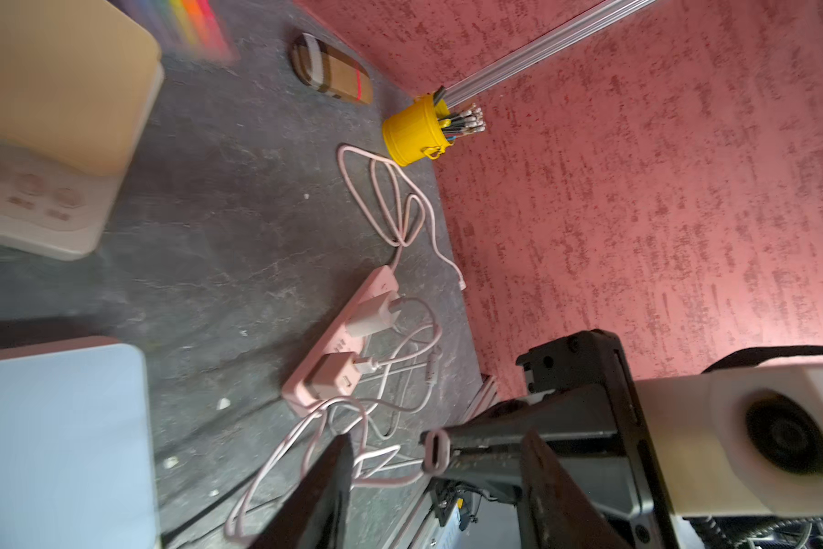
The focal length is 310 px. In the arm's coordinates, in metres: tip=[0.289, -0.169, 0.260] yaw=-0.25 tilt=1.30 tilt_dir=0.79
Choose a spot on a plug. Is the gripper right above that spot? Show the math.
Plug: at (435, 450)
Where the gripper would land: (126, 452)
Error right in the image ≈ 0.022 m
Error up in the image ≈ -0.001 m
Image right, in the arm's axes = (cos(yaw), sin(yaw)) = (cos(-0.25), sin(-0.25)) = (0.969, -0.247)
Image up, in the arm's axes = (-sin(yaw), cos(yaw)) = (0.247, 0.969)
Move = error right × image right + error up × image up = 0.022 × (0.969, -0.247) + (-0.001) × (0.247, 0.969) = (0.021, -0.006) m
Goal = tip + move = (0.289, -0.169) + (0.021, -0.006) = (0.310, -0.175) m
Distance to move = √(0.021² + (-0.006)²) = 0.022 m
Lined up (within 0.02 m)? 0.022 ≥ 0.02, so no
